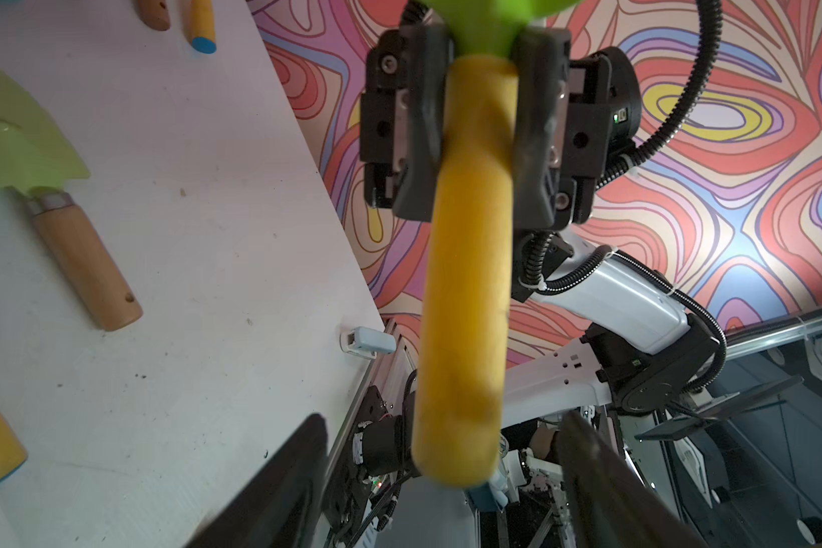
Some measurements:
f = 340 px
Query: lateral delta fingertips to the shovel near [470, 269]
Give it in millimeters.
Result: 7 mm to the right
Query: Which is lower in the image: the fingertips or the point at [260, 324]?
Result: the fingertips
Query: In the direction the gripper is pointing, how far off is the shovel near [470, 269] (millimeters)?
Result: 11 mm
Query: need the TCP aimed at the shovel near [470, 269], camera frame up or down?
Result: up
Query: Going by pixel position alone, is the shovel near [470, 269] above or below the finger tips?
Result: above
